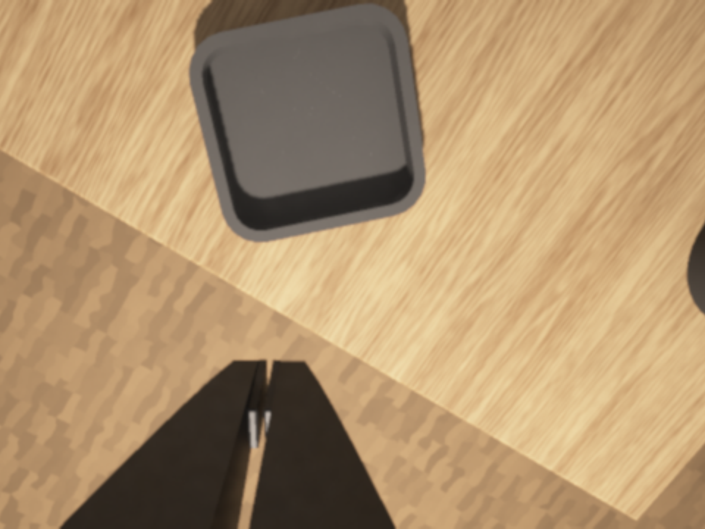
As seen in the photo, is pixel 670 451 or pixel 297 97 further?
pixel 670 451

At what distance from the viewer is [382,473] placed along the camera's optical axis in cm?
109.6

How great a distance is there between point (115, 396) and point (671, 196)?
0.985 metres

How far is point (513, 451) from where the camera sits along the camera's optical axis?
112.2 centimetres

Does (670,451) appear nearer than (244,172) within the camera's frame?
No

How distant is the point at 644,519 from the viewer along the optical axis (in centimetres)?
121.0

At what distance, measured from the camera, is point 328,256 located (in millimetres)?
294

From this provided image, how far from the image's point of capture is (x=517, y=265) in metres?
0.310

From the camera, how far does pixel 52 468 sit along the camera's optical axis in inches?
39.27

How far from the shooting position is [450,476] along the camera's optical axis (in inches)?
44.04

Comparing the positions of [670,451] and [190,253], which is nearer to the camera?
[190,253]

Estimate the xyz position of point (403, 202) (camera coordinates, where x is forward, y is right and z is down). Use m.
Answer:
(0.273, 0.027, -0.033)

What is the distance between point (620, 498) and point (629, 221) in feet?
0.640

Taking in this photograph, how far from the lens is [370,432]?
106.8cm

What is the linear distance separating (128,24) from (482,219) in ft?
0.717

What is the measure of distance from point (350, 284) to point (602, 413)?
0.191 m

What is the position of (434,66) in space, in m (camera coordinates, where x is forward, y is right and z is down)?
(0.276, 0.043, -0.107)

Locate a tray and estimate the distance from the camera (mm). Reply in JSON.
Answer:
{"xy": [310, 122], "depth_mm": 272}
